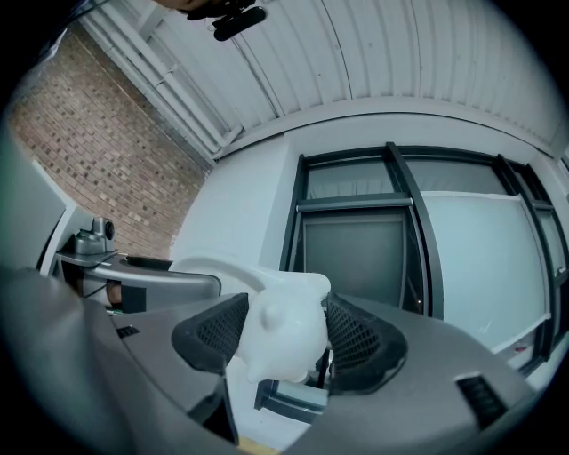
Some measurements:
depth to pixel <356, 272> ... 86 cm.
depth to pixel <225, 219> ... 93 cm.
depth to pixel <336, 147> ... 118 cm.
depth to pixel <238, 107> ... 118 cm.
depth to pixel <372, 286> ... 78 cm.
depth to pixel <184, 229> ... 118 cm.
